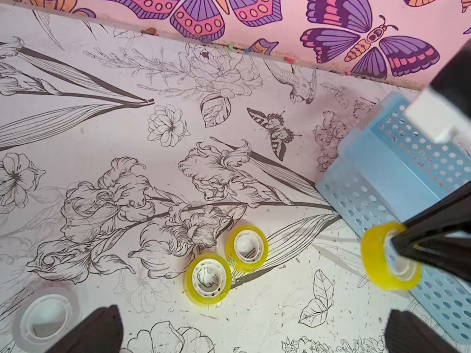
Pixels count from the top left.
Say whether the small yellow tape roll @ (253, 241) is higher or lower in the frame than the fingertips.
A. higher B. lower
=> A
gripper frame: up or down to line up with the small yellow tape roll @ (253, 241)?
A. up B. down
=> B
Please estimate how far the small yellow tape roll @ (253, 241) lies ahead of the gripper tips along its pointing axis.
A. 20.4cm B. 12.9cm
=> A
